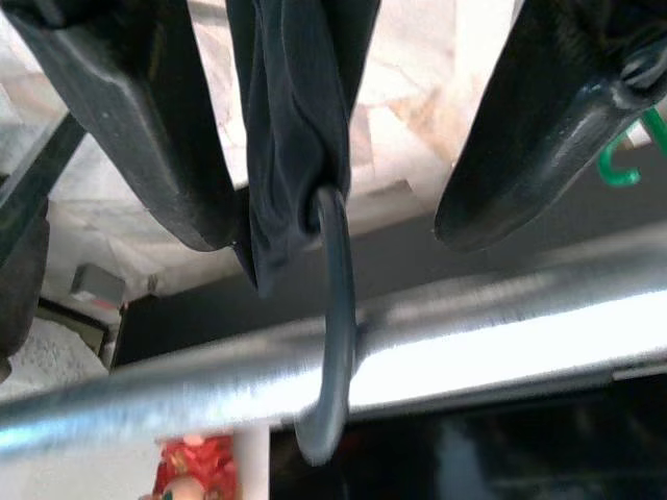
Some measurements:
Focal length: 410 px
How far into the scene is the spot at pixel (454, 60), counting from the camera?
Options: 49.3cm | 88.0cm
88.0cm

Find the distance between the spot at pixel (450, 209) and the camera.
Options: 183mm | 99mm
99mm

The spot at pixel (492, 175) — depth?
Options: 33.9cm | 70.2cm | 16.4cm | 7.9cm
7.9cm

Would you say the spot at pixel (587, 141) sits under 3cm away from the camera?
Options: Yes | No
No

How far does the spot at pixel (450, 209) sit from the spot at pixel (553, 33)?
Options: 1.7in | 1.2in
1.7in

